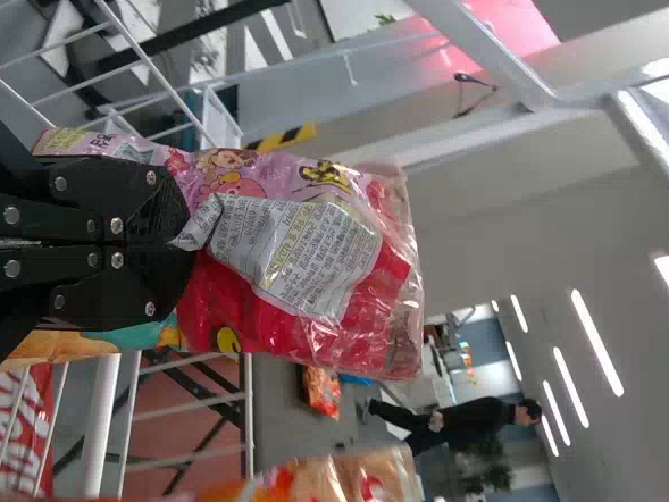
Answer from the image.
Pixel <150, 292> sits 13cm from the camera.
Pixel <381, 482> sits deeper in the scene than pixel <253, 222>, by 5cm.
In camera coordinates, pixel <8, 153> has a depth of 10cm.
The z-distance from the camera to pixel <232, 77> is 203cm.
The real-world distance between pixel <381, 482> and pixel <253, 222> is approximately 13cm.
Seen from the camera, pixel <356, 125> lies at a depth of 187cm.
